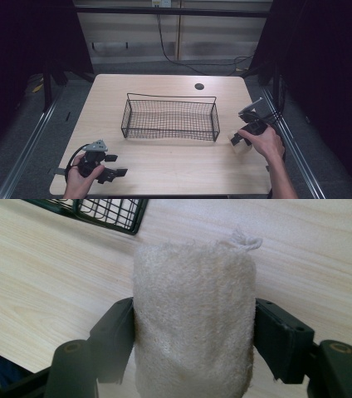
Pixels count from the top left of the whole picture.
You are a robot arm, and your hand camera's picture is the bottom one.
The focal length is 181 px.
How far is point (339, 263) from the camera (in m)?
0.135
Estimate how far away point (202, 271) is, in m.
0.072
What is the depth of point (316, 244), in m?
0.135
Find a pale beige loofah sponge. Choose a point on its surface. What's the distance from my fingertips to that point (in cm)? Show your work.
Where the fingertips would meet: at (190, 308), depth ≈ 11.2 cm
Pale beige loofah sponge: at (192, 274), depth ≈ 7.2 cm
Forward = object depth - fingertip depth = 7.2 - 11.2 = -4.0 cm
Right of the fingertips ≈ -0.2 cm
Down from the fingertips ≈ -1.6 cm
Total distance = √(forward² + right² + down²) = √((-4.0)² + (-0.2)² + (-1.6)²) = 4.3 cm
